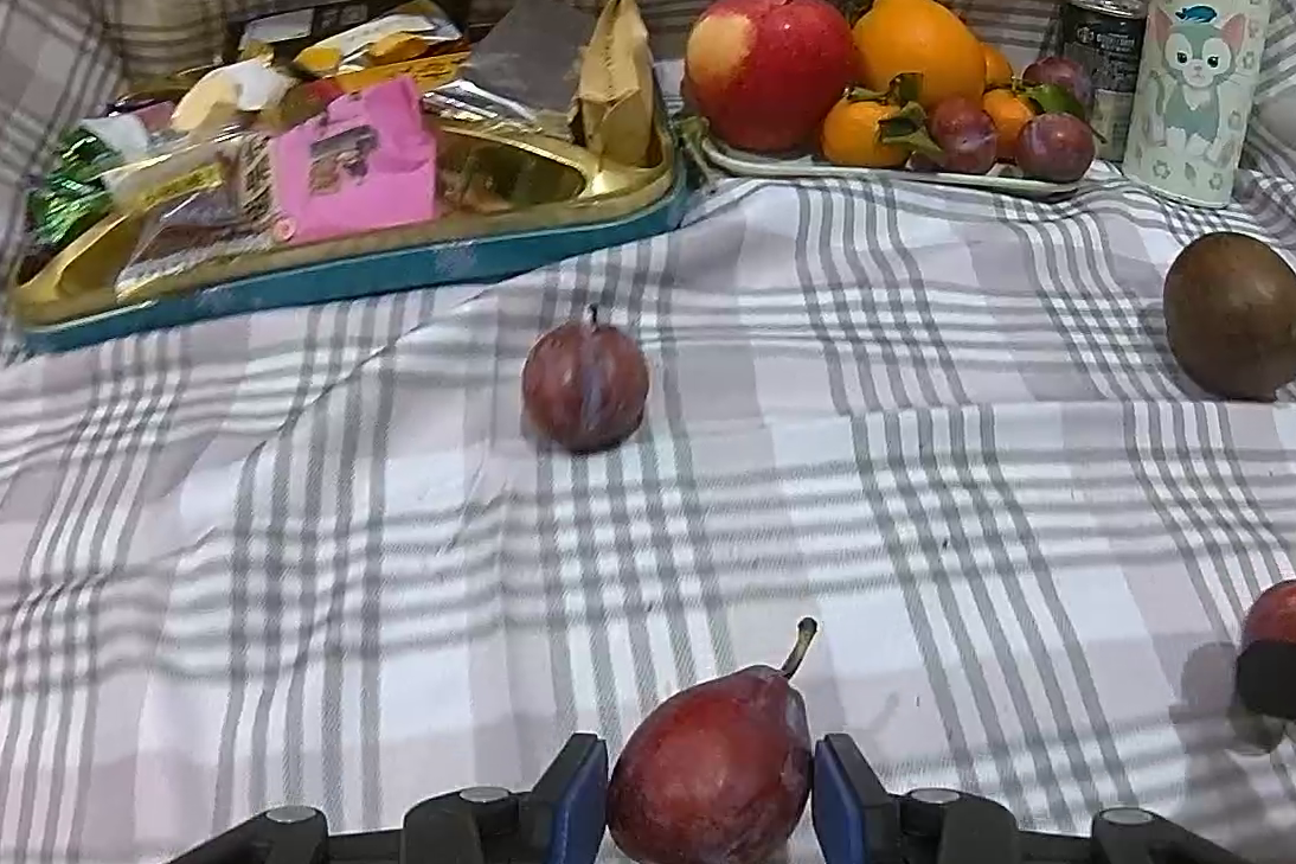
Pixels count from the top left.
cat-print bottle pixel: (1200,33)
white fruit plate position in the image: (995,181)
